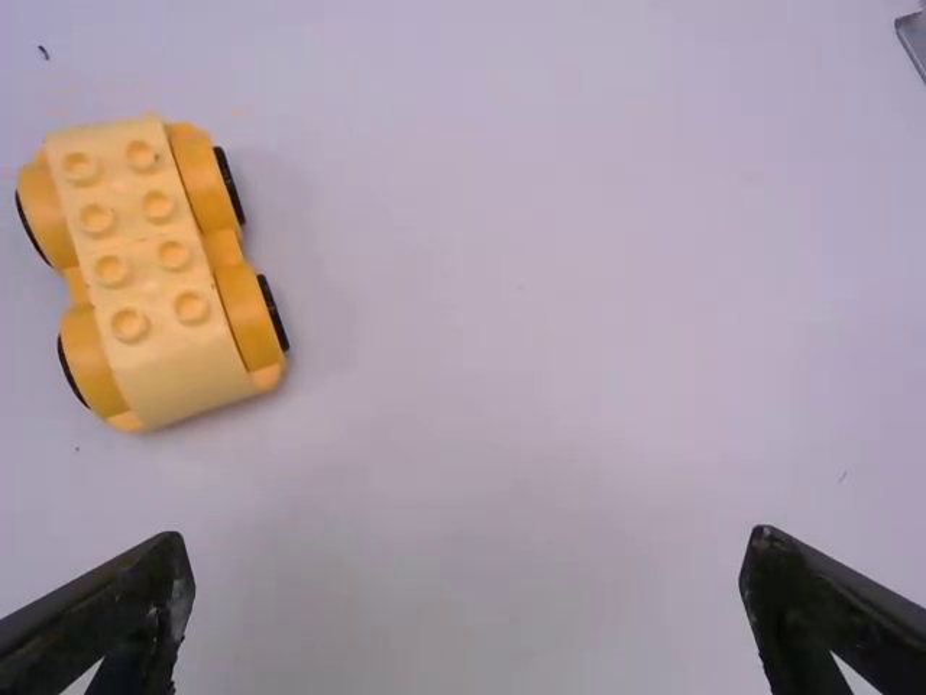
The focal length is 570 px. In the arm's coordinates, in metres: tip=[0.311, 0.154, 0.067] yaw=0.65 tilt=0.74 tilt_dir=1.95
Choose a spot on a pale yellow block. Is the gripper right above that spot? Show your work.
Pale yellow block: pixel (168, 340)
Where the gripper would land: (396, 533)
Offset right in the picture ≈ -0.068 m
Offset up in the picture ≈ 0.053 m
Picture right, in the arm's axes = (cos(yaw), sin(yaw)) = (cos(0.65), sin(0.65)) = (0.796, 0.605)
Picture up, in the arm's axes = (-sin(yaw), cos(yaw)) = (-0.605, 0.796)
Move = offset right · picture right + offset up · picture up = -0.068 · (0.796, 0.605) + 0.053 · (-0.605, 0.796) = (-0.086, 0.001) m
Goal = tip + move = (0.311, 0.154) + (-0.086, 0.001) = (0.225, 0.155) m
Distance to move = √((-0.086)² + 0.001²) = 0.086 m
Lined up (within 0.02 m)? 0.086 ≥ 0.02, so no
